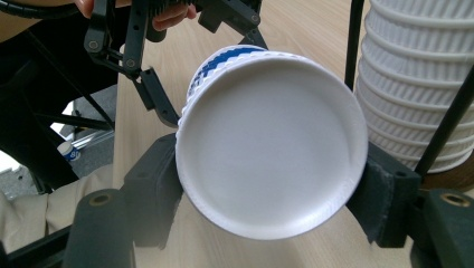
The cup at (272, 140) measures six centimetres across.
The depth at the cup at (272, 140) is seven centimetres.
